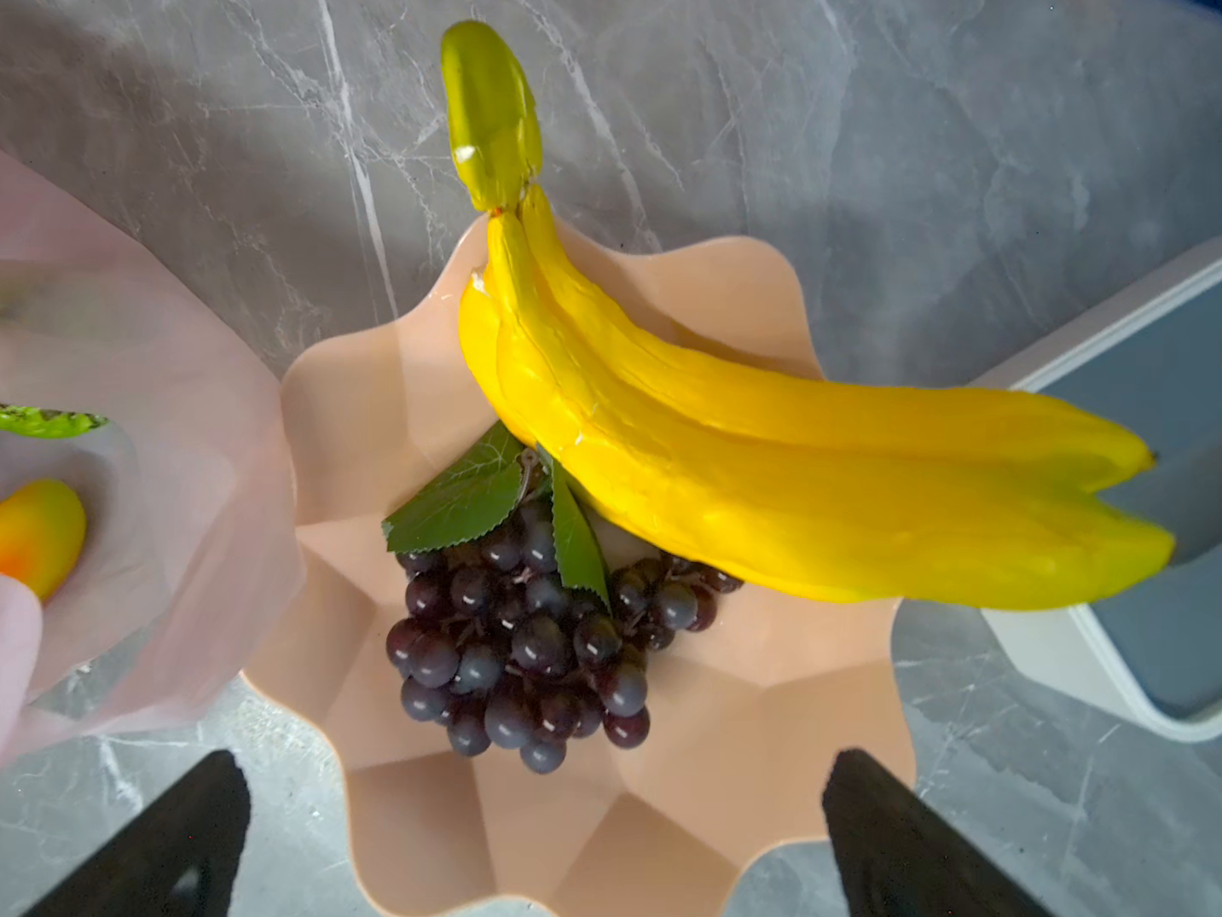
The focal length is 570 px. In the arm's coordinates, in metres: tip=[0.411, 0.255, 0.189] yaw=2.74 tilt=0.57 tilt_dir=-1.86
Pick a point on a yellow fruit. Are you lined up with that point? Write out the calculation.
Yellow fruit: pixel (26, 537)
Where the gripper would land: (572, 637)
Error right in the image ≈ -0.252 m
Error up in the image ≈ 0.031 m
Image right, in the arm's axes = (cos(yaw), sin(yaw)) = (cos(2.74), sin(2.74)) = (-0.920, 0.391)
Image up, in the arm's axes = (-sin(yaw), cos(yaw)) = (-0.391, -0.920)
Move = error right × image right + error up × image up = -0.252 × (-0.920, 0.391) + 0.031 × (-0.391, -0.920) = (0.220, -0.127) m
Goal = tip + move = (0.411, 0.255) + (0.220, -0.127) = (0.631, 0.128) m
Length of the move = √(0.220² + (-0.127)²) = 0.254 m
Lined up (within 0.02 m)? 0.254 ≥ 0.02, so no
